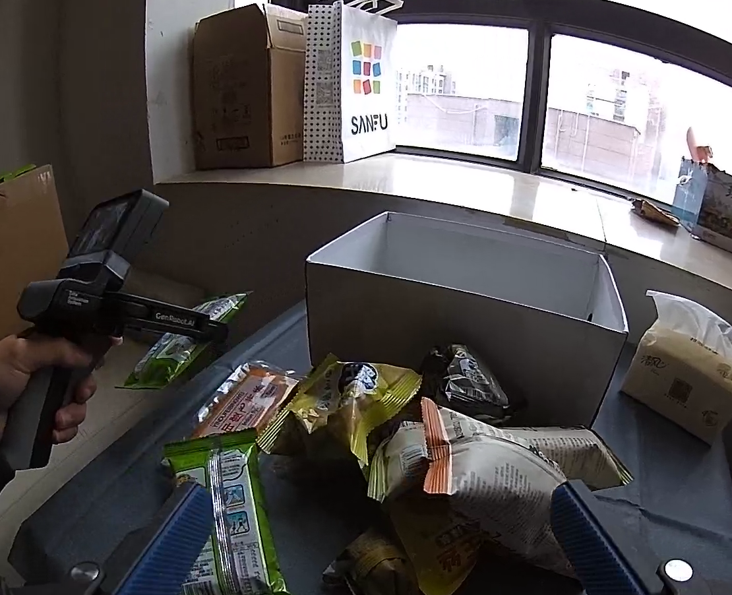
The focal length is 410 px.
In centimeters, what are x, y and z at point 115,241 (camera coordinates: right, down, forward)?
(-17.3, -4.6, 24.3)

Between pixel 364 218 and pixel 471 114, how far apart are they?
2.060 ft

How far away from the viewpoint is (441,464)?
0.19 m

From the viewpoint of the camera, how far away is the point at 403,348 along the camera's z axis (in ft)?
1.21

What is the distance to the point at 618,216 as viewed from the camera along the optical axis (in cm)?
63.7

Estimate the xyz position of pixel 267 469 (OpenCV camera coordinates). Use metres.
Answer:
(-0.081, 0.137, 0.299)

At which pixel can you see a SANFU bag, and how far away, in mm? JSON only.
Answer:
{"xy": [360, 83], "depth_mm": 893}

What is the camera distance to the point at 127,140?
83.3 centimetres

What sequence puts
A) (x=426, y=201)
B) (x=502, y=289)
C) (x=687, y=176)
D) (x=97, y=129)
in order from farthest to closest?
(x=97, y=129)
(x=687, y=176)
(x=426, y=201)
(x=502, y=289)

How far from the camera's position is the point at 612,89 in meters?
0.80

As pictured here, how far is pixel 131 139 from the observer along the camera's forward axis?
824 mm

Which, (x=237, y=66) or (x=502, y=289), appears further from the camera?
(x=237, y=66)

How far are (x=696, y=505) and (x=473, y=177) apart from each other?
705 millimetres

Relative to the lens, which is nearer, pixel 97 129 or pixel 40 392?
pixel 40 392

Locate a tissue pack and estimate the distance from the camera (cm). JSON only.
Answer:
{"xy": [688, 366], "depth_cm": 31.6}

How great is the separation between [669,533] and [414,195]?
1.764ft

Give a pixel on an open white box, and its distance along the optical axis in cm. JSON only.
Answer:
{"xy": [464, 309], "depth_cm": 32.8}

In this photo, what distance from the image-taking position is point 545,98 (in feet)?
2.90

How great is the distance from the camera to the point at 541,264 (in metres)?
0.48

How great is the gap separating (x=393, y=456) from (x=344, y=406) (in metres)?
0.05

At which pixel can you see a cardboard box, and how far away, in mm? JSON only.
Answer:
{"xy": [246, 91], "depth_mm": 796}

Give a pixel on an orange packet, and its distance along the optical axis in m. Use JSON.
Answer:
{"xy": [246, 401], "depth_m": 0.356}
